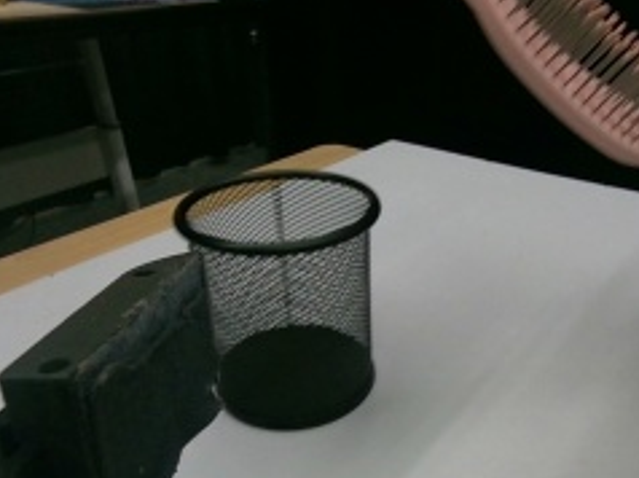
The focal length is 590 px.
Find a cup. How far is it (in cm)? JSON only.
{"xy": [275, 226], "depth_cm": 30.5}
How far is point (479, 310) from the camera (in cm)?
37.3
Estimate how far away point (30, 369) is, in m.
0.066
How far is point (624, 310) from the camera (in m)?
0.376
